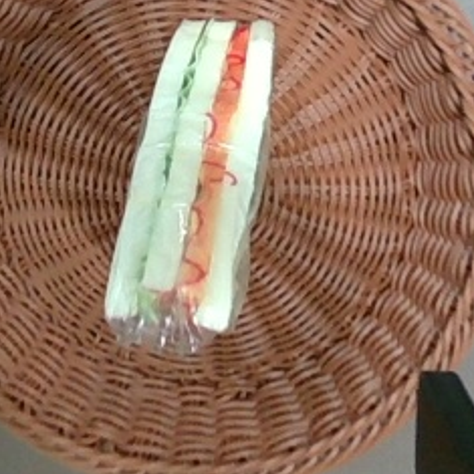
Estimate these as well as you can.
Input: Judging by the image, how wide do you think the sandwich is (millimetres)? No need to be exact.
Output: I'd estimate 52 millimeters.
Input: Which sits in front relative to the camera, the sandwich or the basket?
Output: Should be the sandwich.
